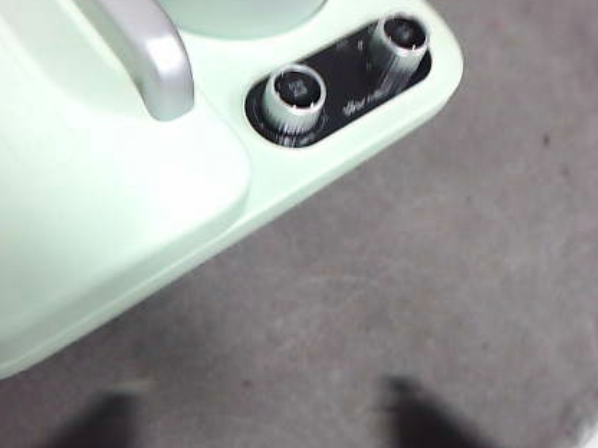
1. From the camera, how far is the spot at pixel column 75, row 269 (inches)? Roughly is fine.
About 11 in
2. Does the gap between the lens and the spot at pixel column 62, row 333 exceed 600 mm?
No
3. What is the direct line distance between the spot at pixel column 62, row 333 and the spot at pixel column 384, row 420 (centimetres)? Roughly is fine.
About 18 cm
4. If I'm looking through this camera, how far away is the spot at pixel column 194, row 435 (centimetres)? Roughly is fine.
About 34 cm
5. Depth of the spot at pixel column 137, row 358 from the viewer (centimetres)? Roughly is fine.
About 35 cm
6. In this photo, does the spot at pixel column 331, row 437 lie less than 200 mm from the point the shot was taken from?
No
